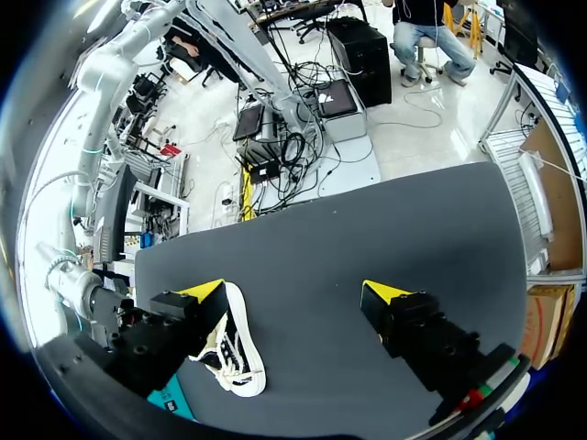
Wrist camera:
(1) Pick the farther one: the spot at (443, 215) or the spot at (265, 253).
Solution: spot at (265, 253)
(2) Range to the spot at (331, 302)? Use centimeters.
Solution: 28.8
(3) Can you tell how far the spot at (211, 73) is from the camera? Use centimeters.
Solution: 249.1
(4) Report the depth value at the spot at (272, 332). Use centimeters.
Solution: 31.0
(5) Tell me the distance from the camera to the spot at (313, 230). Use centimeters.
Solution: 32.9
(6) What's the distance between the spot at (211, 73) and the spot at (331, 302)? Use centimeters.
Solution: 375.4
